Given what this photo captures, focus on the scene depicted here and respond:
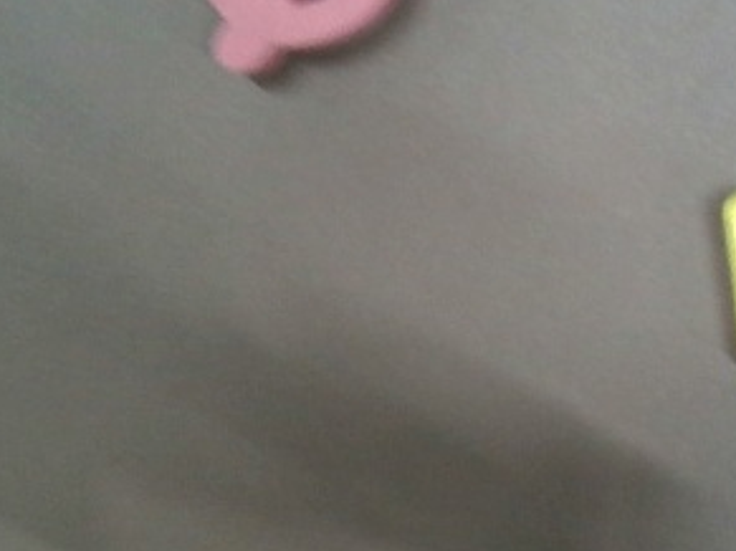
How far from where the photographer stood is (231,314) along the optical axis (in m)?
0.179

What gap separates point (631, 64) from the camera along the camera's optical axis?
0.153m

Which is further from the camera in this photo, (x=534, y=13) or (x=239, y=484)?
(x=239, y=484)

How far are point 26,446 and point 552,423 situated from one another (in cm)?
10.1

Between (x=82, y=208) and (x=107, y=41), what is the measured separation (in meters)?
0.029

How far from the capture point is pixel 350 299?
0.173 meters

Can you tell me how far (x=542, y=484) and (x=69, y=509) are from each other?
0.093 metres

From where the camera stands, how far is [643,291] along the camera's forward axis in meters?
0.161

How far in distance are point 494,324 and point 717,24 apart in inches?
2.39

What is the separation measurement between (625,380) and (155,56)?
9.7 centimetres

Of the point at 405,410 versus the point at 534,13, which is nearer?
the point at 534,13

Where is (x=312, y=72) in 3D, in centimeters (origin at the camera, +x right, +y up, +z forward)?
(-0.9, 3.3, 16.5)

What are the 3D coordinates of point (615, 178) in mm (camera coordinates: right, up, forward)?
(41, 16, 158)

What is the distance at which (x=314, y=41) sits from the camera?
15.7cm

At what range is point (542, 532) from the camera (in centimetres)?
17.6

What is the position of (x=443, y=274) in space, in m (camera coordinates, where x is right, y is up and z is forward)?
(0.013, 0.000, 0.169)

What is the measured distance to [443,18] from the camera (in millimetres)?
159

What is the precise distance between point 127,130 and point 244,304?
0.117 feet

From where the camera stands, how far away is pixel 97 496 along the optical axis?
0.195 metres

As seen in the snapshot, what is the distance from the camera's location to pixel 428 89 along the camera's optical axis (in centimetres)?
16.2
